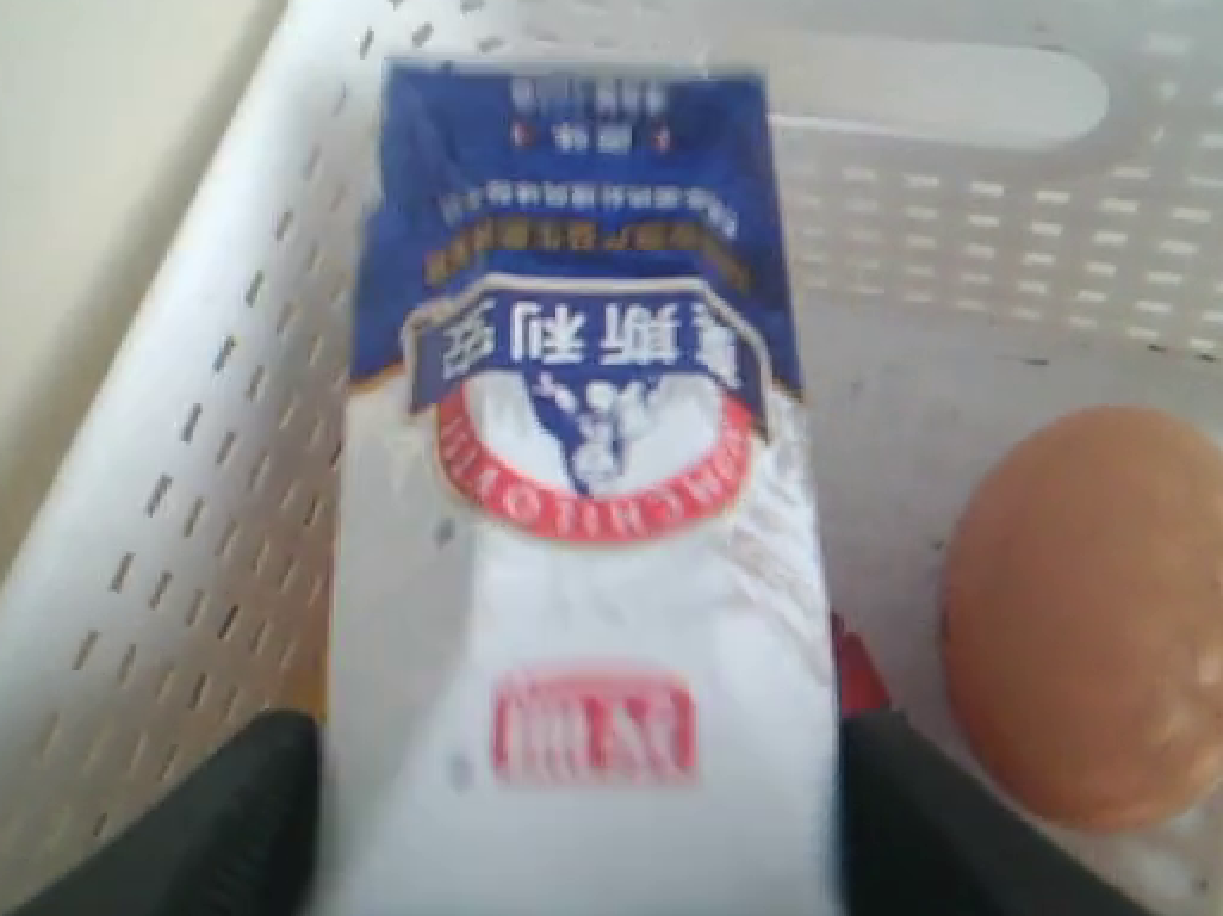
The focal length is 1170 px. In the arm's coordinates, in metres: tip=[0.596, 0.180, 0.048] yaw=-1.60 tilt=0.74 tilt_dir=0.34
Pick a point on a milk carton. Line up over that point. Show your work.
Milk carton: at (575, 494)
Spot straight below the gripper: (584, 802)
Gap right in the picture ~ 0.005 m
Gap up in the picture ~ 0.025 m
Picture right, in the arm's axes = (cos(yaw), sin(yaw)) = (cos(-1.60), sin(-1.60)) = (-0.029, -1.000)
Picture up, in the arm's axes = (-sin(yaw), cos(yaw)) = (1.000, -0.029)
Move = gap right * picture right + gap up * picture up = 0.005 * (-0.029, -1.000) + 0.025 * (1.000, -0.029) = (0.025, -0.006) m
Goal = tip + move = (0.596, 0.180) + (0.025, -0.006) = (0.621, 0.174) m
Length of the move = sqrt(0.025**2 + (-0.006)**2) = 0.026 m
Lined up already (within 0.02 m)? 0.026 >= 0.02, so no
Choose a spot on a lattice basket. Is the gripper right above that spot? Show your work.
Lattice basket: at (170, 566)
Spot straight below the gripper: (584, 802)
Gap right in the picture ~ -0.056 m
Gap up in the picture ~ 0.029 m
Picture right, in the arm's axes = (cos(yaw), sin(yaw)) = (cos(-1.60), sin(-1.60)) = (-0.029, -1.000)
Picture up, in the arm's axes = (-sin(yaw), cos(yaw)) = (1.000, -0.029)
Move = gap right * picture right + gap up * picture up = -0.056 * (-0.029, -1.000) + 0.029 * (1.000, -0.029) = (0.031, 0.055) m
Goal = tip + move = (0.596, 0.180) + (0.031, 0.055) = (0.627, 0.235) m
Length of the move = sqrt(0.031**2 + 0.055**2) = 0.063 m
Lined up (within 0.02 m)? 0.063 >= 0.02, so no
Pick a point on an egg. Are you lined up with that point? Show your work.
Egg: at (1112, 614)
Spot straight below the gripper: (584, 802)
Gap right in the picture ~ 0.057 m
Gap up in the picture ~ 0.025 m
Picture right, in the arm's axes = (cos(yaw), sin(yaw)) = (cos(-1.60), sin(-1.60)) = (-0.029, -1.000)
Picture up, in the arm's axes = (-sin(yaw), cos(yaw)) = (1.000, -0.029)
Move = gap right * picture right + gap up * picture up = 0.057 * (-0.029, -1.000) + 0.025 * (1.000, -0.029) = (0.023, -0.058) m
Goal = tip + move = (0.596, 0.180) + (0.023, -0.058) = (0.619, 0.122) m
Length of the move = sqrt(0.023**2 + (-0.058)**2) = 0.062 m
Lined up (within 0.02 m)? 0.062 >= 0.02, so no
